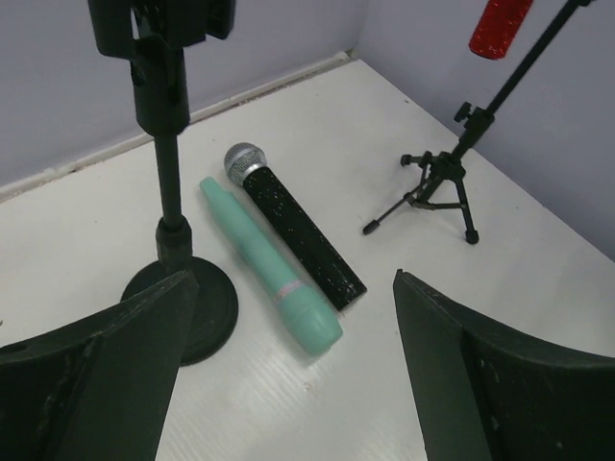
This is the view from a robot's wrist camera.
- Should you shift left or right to be lined up with the red microphone? Answer in JSON.
- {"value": "right"}
- Should you shift left or right to be lined up with the tripod stand at column 443, row 167? Answer in JSON.
- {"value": "right"}
- Distance of the tripod stand at column 443, row 167 from the lens (inches)? Answer in JSON.
- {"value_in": 17.1}
- The red microphone: still ahead of the fingertips after they advance 30 inches in the direction they face? Answer in JSON.
- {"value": false}
